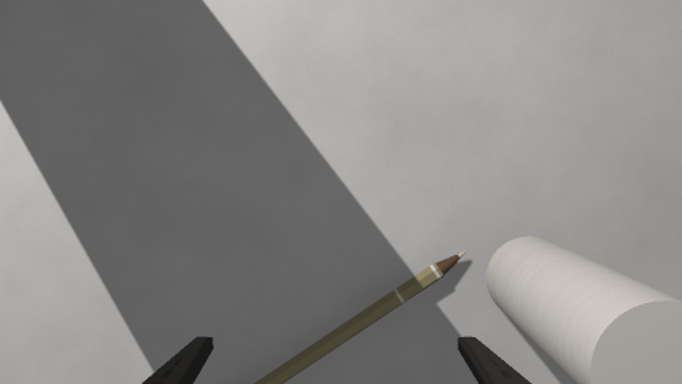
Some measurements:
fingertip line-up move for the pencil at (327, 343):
Left: 0.3 cm / down: 1.8 cm
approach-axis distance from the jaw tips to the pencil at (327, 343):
4.2 cm
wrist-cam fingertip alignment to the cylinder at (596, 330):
Right: 7.0 cm / up: 2.0 cm
